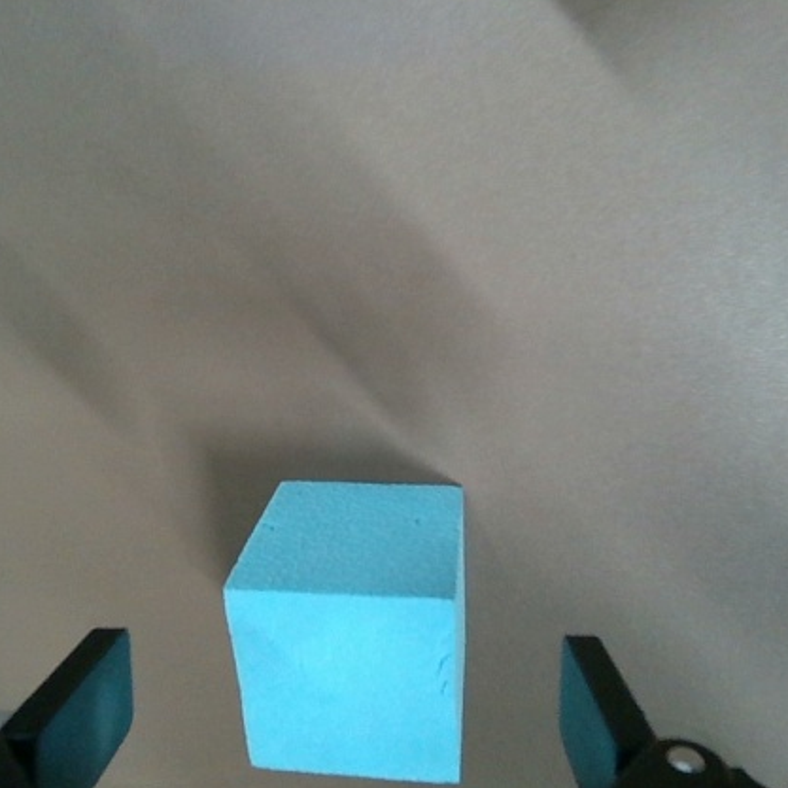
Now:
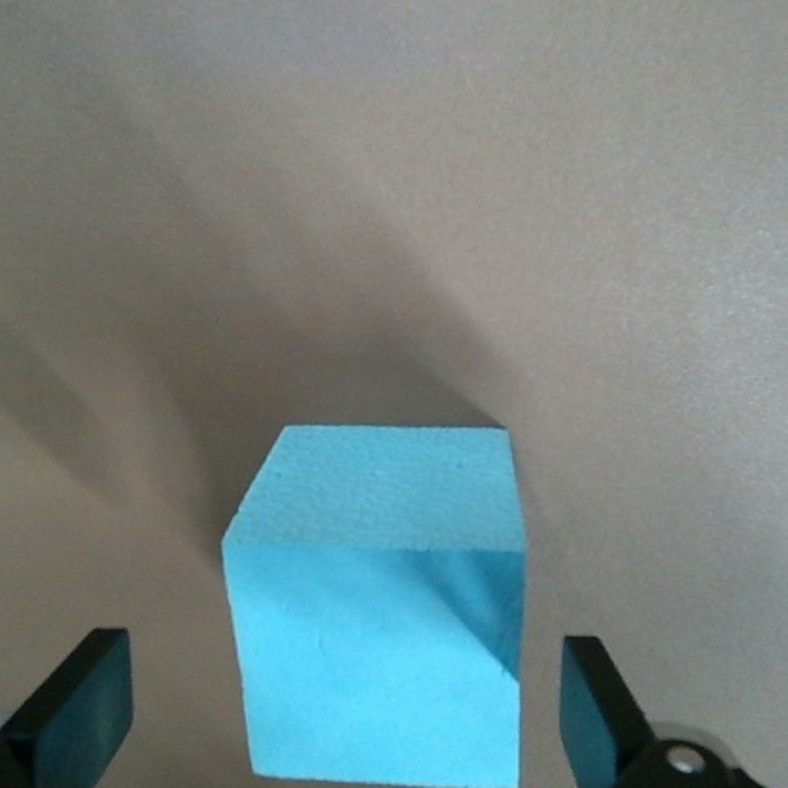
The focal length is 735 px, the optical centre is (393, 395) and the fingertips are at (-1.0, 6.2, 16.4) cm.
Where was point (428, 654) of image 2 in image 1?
[384, 677]
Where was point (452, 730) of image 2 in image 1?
[405, 736]
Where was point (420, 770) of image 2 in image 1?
[381, 766]
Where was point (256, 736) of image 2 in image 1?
[253, 737]
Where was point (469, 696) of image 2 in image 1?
[417, 710]
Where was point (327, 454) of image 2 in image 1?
[313, 509]
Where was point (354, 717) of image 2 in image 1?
[329, 725]
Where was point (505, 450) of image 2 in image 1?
[457, 507]
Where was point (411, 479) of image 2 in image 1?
[376, 533]
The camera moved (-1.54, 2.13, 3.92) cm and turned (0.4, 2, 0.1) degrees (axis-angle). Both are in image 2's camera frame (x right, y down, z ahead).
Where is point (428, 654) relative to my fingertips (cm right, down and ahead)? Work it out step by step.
In image 1: (384, 677)
Lens distortion: small
With the camera's turn undone = (384, 677) rotated by (-0.4, -2, -0.1) degrees = (359, 683)
Disparity in x = 359 - 428 = -69 px
Pixels from centre = 359 - 393 = -34 px
Depth = (focal length * move right - pixels from centre * move ahead) / disparity = (735 * (-1.54) - (-34) * 3.92) / (-69) = (-1131.9 - (-133.28)) / (-69) = -998.62 / (-69) = 14.5 cm
Right of the camera = (x - centre x) * depth / focal length = (428 - 393) * 14.5 / 735 = 0.7 cm
Down from the camera = (y - centre y) * depth / focal length = (654 - 395) * 14.5 / 735 = 5.1 cm
Offset = (right, down, depth) - fingertips = (0.7, 5.1, 14.5) - (-1.0, 6.2, 16.4) = (1.7, -1.1, -1.9) cm
Between the fingers? maybe
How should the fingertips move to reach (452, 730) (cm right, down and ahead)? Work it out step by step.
In image 1: (405, 736)
Lens distortion: small
With the camera's turn undone = (405, 736) rotated by (-0.4, -2, -0.1) degrees = (380, 742)
Disparity in x = 380 - 452 = -72 px
Pixels from centre = 380 - 393 = -13 px
Depth = (focal length * move right - pixels from centre * move ahead) / disparity = (735 * (-1.54) - (-13) * 3.92) / (-72) = (-1131.9 - (-50.96)) / (-72) = -1080.94 / (-72) = 15.0 cm
Right of the camera = (x - centre x) * depth / focal length = (452 - 393) * 15.0 / 735 = 1.2 cm
Down from the camera = (y - centre y) * depth / focal length = (730 - 395) * 15.0 / 735 = 6.8 cm
Offset = (right, down, depth) - fingertips = (1.2, 6.8, 15.0) - (-1.0, 6.2, 16.4) = (2.2, 0.6, -1.4) cm
Between the fingers? maybe
